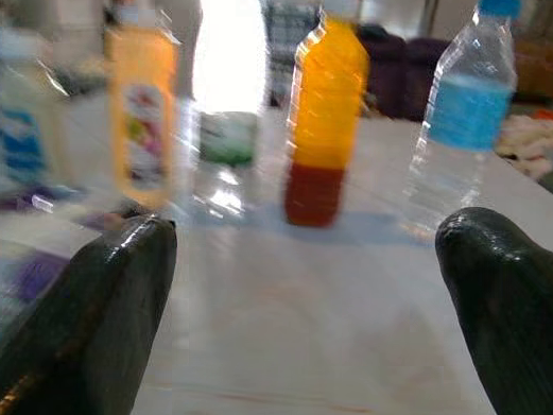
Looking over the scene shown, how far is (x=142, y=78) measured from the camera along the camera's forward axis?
35.6 centimetres

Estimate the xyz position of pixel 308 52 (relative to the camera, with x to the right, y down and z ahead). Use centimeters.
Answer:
(2.7, -13.1, 35.9)

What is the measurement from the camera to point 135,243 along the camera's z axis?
0.256 feet

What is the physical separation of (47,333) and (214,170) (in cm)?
32.4

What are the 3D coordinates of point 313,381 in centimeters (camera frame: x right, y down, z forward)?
(2.2, 10.2, 24.8)

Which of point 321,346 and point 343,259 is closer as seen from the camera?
point 321,346

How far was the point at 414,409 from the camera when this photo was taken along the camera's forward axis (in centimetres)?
23.8

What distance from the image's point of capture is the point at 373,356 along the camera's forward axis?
0.899 ft

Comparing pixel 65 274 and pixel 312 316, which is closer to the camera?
pixel 65 274

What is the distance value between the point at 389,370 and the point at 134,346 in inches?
8.78

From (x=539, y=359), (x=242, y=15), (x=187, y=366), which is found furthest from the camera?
(x=242, y=15)

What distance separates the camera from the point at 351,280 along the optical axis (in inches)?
13.96

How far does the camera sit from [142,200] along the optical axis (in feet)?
1.34

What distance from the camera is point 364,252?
399 millimetres

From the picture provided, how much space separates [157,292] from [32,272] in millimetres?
195

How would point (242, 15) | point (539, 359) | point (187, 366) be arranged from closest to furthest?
point (539, 359)
point (187, 366)
point (242, 15)

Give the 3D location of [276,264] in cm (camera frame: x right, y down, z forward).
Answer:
(0.0, 4.8, 35.9)

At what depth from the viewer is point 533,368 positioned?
0.220 ft

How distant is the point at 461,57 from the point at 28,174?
39.9 centimetres

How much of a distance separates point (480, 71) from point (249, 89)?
191mm

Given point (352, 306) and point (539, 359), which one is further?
point (352, 306)

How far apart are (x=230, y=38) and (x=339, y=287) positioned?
0.22 meters

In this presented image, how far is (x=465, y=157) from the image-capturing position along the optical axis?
0.37m
